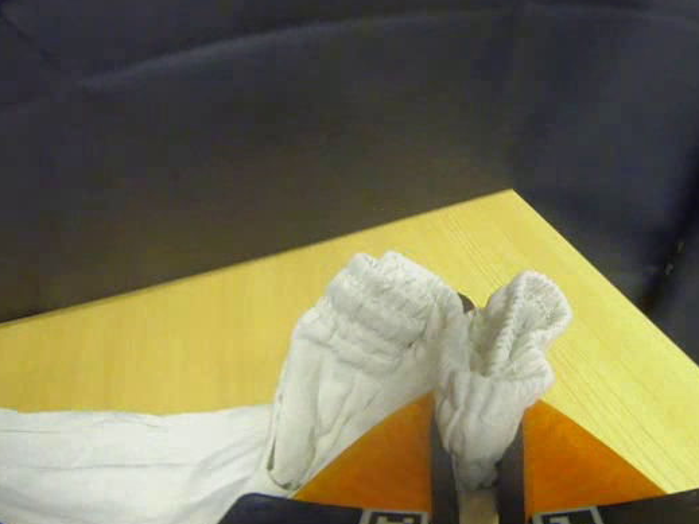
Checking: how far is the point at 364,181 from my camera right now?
15.7 inches
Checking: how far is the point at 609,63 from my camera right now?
13.4 inches
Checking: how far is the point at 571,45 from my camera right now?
12.6 inches
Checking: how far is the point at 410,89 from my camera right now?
13.0 inches
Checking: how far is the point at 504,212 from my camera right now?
17.5 inches
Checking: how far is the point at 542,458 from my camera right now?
3.5 inches
